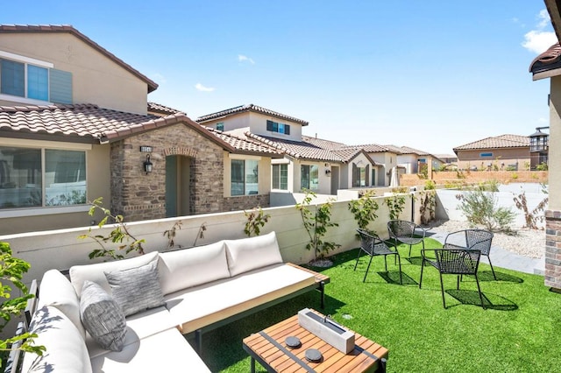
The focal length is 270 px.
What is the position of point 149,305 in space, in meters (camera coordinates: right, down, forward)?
(-1.76, 1.60, 3.63)

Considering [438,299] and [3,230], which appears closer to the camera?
[438,299]

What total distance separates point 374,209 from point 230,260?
5973mm

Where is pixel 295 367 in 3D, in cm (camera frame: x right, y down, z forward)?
(15, 176, 263)

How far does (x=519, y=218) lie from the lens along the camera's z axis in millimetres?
11008

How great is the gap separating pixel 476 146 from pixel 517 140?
4685 millimetres

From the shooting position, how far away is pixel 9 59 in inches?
345

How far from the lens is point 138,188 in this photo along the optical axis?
839 centimetres

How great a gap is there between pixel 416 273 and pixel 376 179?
24125 millimetres

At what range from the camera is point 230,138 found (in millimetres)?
12914

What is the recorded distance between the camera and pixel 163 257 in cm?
416

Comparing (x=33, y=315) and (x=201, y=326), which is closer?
(x=33, y=315)

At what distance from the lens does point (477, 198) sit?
1147cm

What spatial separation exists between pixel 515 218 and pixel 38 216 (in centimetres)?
1672

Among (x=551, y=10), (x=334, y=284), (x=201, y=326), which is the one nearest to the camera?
(x=551, y=10)

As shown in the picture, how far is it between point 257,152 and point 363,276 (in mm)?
7486

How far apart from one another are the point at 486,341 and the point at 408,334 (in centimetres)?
107

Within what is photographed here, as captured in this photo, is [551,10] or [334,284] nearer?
[551,10]

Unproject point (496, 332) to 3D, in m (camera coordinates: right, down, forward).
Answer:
(3.36, 2.27, 4.20)

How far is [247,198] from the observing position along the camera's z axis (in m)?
12.8

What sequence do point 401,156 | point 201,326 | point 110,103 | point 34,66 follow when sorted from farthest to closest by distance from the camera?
point 401,156 → point 110,103 → point 34,66 → point 201,326

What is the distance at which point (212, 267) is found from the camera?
4531 mm

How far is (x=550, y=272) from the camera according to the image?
5.68 metres
